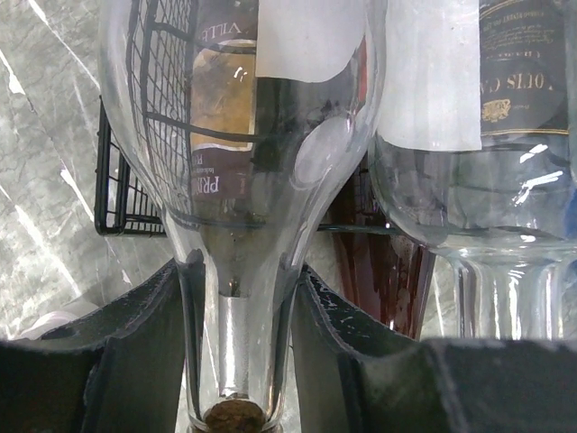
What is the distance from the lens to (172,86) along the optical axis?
0.409 feet

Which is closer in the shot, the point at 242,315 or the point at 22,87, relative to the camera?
the point at 242,315

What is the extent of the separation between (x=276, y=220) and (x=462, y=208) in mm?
69

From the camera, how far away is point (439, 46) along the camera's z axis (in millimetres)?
147

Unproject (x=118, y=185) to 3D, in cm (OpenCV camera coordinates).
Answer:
(-6.5, -1.2, 14.4)

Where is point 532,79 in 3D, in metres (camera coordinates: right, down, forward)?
(0.084, -0.047, 0.139)

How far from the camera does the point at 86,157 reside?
265 mm

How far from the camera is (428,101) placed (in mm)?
149

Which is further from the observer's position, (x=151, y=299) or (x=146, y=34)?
(x=146, y=34)

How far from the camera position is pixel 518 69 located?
140 millimetres

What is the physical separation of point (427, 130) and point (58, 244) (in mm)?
244

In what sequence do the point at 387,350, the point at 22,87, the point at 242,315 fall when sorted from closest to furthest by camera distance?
the point at 387,350
the point at 242,315
the point at 22,87

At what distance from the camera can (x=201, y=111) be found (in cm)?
12.4

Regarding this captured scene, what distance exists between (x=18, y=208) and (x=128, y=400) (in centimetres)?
25.3

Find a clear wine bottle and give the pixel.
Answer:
[239, 135]

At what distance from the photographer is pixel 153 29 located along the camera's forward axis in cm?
12.6

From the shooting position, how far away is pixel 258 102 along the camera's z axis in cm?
12.5

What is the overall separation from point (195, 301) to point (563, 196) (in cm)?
12.8
